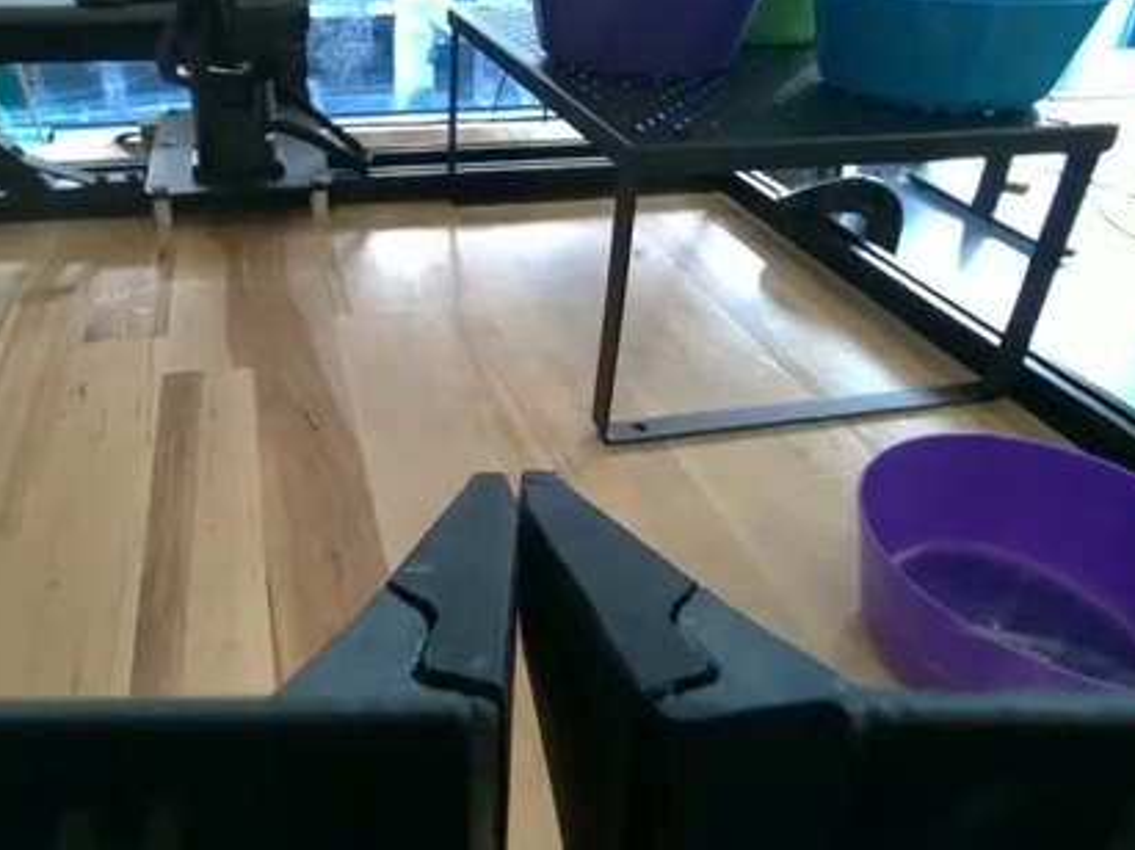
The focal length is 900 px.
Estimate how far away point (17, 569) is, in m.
0.324
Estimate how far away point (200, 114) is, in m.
0.614
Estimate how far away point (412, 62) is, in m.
3.062
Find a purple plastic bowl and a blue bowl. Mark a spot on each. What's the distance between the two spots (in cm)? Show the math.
Purple plastic bowl: pixel (1056, 578), depth ~ 32.1 cm
Blue bowl: pixel (945, 53), depth ~ 36.1 cm
Gap across the image ~ 20.4 cm
Depth gap = 36.1 - 32.1 = 4.0 cm
Distance = sqrt(gap across the image**2 + depth gap**2) = sqrt(20.4**2 + 4.0**2) = 20.8 cm
